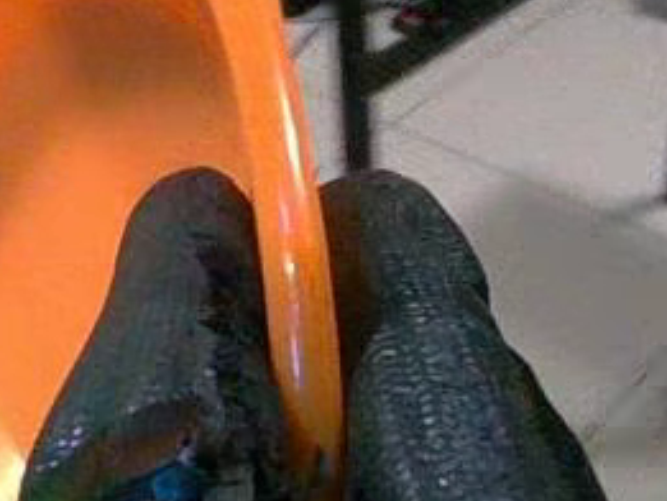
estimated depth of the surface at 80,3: 135 mm.
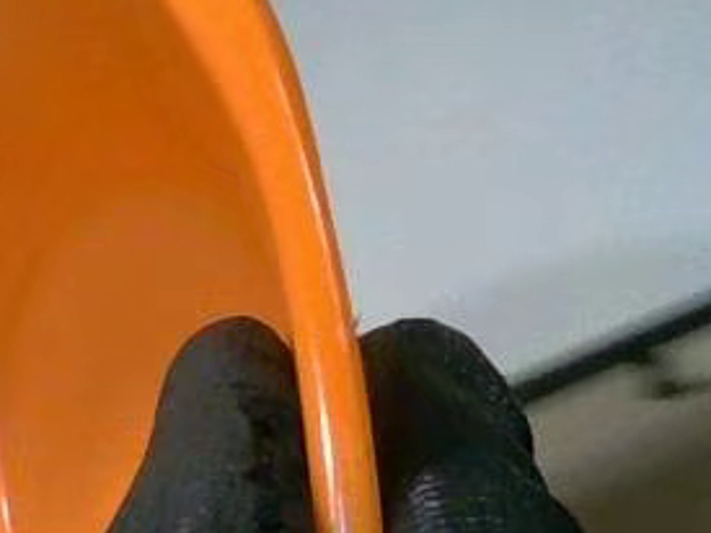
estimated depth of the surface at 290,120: 71 mm.
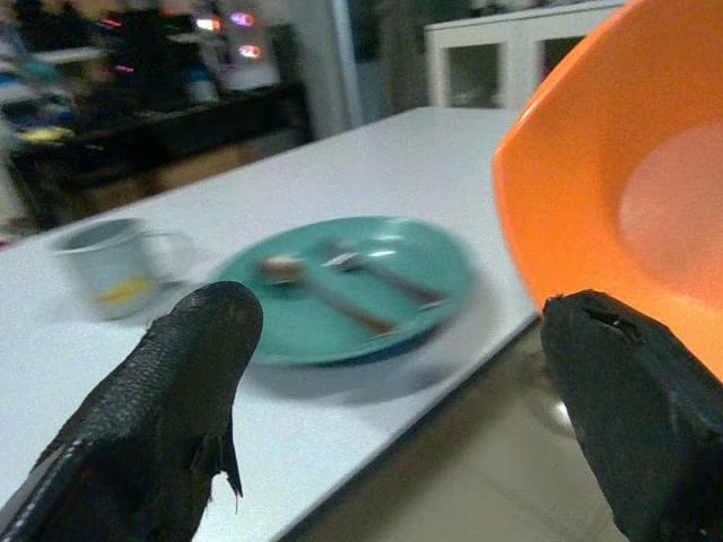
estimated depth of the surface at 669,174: 216 mm.
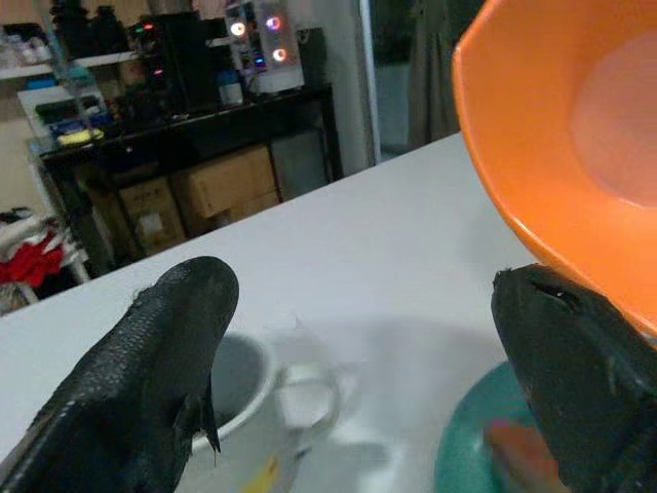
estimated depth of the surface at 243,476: 189 mm.
